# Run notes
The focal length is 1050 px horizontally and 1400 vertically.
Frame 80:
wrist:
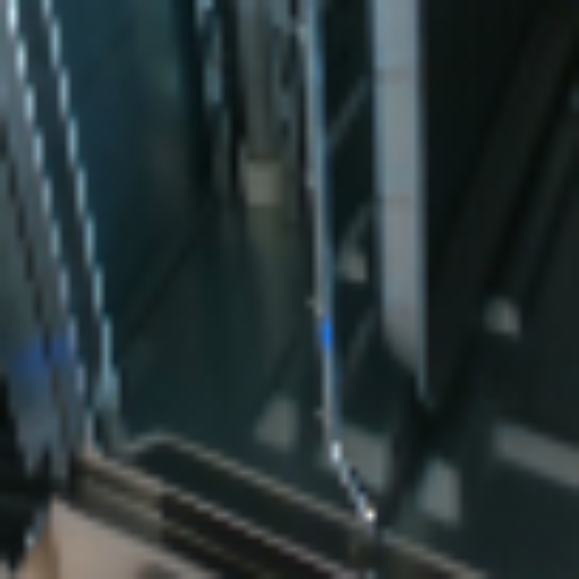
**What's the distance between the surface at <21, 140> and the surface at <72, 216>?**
23 millimeters

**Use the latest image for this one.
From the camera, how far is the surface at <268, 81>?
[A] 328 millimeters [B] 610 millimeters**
[A]

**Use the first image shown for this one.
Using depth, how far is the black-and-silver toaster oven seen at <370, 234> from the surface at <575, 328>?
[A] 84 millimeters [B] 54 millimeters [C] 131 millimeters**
[A]

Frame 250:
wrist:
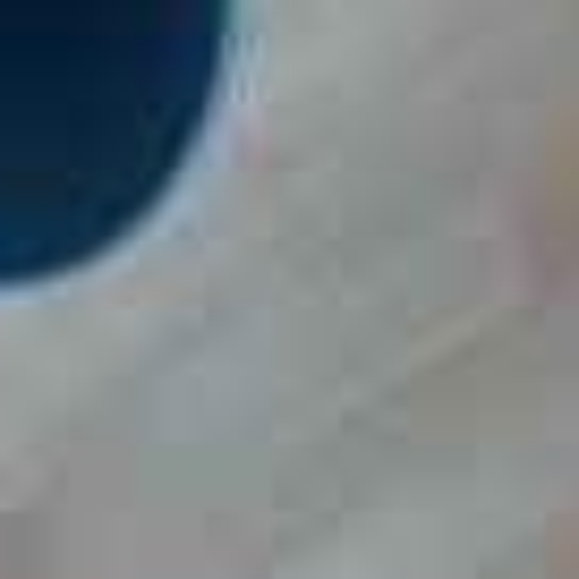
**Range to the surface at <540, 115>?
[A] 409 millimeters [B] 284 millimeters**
[B]

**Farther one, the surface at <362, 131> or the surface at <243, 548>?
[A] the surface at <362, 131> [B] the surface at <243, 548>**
[B]

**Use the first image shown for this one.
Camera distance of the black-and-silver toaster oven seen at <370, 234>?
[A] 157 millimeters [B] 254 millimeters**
[B]

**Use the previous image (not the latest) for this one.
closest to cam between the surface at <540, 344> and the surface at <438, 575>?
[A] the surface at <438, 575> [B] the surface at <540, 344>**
[A]

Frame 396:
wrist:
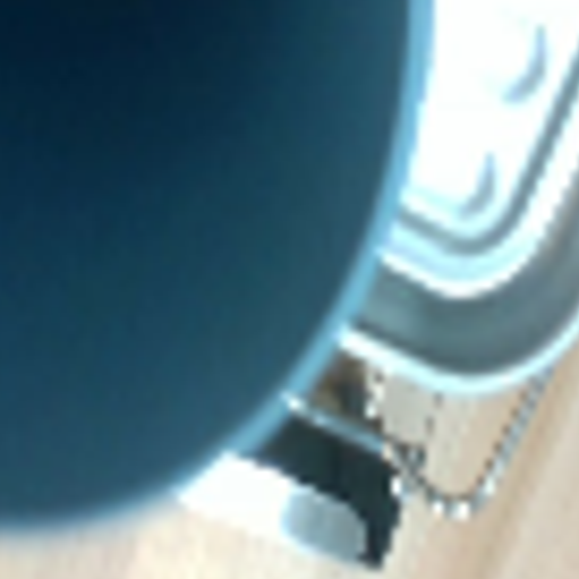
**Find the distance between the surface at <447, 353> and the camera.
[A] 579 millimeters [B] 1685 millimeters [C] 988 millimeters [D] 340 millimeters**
[D]

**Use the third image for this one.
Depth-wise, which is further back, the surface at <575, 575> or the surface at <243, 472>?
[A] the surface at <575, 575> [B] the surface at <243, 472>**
[A]

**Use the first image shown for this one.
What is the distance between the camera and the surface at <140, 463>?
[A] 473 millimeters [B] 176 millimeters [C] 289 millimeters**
[C]

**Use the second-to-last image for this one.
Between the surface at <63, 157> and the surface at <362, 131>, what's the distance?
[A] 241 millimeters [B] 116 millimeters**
[B]

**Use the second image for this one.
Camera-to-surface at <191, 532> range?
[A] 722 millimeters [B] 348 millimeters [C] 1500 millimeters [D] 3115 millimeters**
[B]

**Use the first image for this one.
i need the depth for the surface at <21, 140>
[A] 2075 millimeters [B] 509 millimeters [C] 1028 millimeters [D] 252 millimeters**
[D]

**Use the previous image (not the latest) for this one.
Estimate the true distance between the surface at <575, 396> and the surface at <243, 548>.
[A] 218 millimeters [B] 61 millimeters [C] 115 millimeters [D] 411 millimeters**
[C]

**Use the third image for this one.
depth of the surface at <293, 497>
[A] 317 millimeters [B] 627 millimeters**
[A]

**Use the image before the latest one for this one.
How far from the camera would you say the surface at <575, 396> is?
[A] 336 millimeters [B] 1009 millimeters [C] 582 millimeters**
[A]

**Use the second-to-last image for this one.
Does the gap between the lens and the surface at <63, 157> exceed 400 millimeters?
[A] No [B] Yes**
[A]

